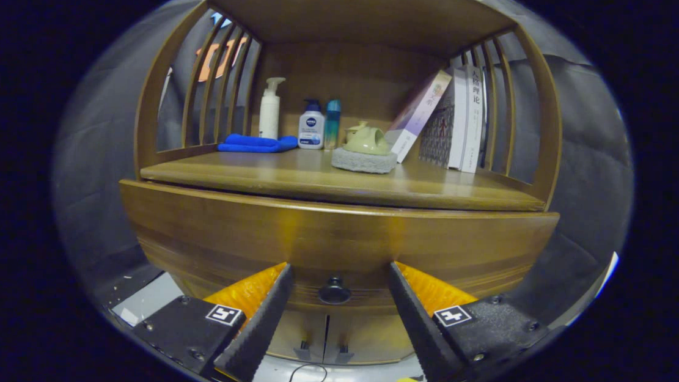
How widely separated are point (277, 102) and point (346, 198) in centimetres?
38.4

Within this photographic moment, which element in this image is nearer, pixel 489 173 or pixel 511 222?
pixel 511 222

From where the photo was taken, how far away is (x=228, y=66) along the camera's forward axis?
0.283 metres

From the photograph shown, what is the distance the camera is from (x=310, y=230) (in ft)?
0.450

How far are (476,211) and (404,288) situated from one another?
0.334 ft

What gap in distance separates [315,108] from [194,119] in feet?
0.920

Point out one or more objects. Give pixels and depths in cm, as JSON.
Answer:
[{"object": "white pump bottle", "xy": [269, 109], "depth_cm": 39.6}, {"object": "countertop", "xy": [291, 176], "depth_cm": 16.7}, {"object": "white lotion bottle", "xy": [311, 126], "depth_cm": 43.8}, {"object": "folded blue cloth", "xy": [257, 143], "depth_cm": 34.9}, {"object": "green teapot", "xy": [365, 140], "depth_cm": 22.6}, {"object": "small dark round knob", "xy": [335, 290], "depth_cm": 13.5}]

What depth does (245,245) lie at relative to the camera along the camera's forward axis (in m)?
0.143

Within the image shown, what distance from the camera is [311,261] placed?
0.476ft

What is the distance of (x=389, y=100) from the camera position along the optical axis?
44.2 centimetres

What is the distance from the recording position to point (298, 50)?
1.304ft

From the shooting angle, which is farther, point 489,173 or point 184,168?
point 489,173

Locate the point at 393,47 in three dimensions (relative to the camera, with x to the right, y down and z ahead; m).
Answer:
(0.146, -0.454, 0.379)

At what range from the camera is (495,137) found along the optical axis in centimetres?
26.2

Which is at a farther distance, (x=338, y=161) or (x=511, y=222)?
(x=338, y=161)

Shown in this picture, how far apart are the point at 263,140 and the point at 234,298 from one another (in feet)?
1.109

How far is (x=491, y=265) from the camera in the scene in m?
0.146

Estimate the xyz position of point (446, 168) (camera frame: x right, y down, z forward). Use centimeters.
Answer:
(19.7, -4.6, 32.3)
